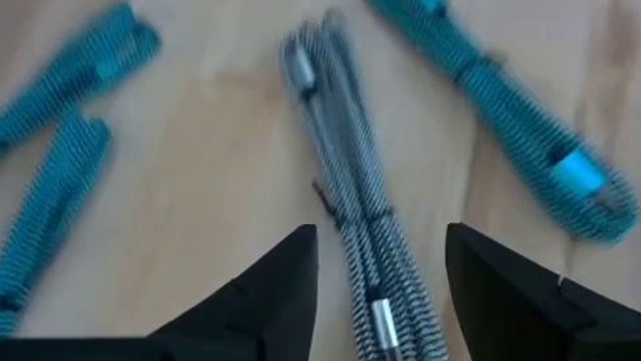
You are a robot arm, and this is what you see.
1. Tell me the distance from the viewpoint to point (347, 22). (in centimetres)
Estimated at 20.8cm.
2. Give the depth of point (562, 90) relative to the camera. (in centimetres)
Around 18.7cm.
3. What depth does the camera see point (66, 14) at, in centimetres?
Maybe 22.6cm.
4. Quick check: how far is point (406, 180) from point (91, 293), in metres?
That's roughly 0.138m.
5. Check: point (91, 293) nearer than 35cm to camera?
Yes
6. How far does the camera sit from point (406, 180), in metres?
Roughly 0.183m from the viewpoint.
